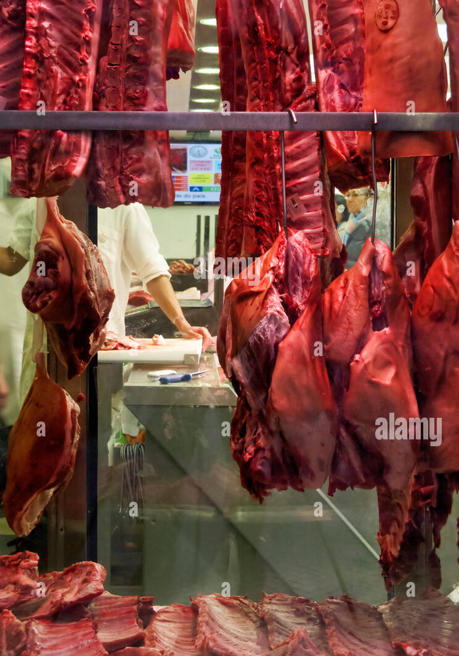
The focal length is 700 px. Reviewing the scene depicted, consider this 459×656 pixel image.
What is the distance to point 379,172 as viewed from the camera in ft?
7.59

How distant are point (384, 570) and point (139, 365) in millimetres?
1218

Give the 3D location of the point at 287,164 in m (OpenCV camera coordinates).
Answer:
(0.18, -0.52, 2.22)

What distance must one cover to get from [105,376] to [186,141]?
41.2 inches

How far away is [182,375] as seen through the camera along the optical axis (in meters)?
2.93

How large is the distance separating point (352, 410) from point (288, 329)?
29 centimetres

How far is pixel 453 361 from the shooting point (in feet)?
6.82

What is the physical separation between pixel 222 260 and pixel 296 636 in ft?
4.21

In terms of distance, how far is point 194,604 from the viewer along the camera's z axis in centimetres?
247

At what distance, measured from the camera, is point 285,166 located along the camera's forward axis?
220 cm

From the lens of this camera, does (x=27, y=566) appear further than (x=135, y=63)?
Yes

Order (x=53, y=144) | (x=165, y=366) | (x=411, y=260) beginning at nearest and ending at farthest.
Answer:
(x=53, y=144)
(x=411, y=260)
(x=165, y=366)

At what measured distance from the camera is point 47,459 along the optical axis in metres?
2.43

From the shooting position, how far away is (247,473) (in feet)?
7.01

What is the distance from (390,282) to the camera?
2.05 metres

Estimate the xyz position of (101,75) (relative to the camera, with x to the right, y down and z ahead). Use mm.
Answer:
(-384, -758, 2085)

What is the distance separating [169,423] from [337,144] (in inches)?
55.8

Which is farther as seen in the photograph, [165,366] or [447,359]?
[165,366]

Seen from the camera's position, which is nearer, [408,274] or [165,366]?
[408,274]

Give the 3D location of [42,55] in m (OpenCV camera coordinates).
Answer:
(-0.55, -0.80, 2.04)

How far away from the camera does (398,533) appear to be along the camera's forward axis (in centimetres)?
235

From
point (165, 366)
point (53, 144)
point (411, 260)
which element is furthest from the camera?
point (165, 366)

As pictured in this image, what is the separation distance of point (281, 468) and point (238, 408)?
0.22 m
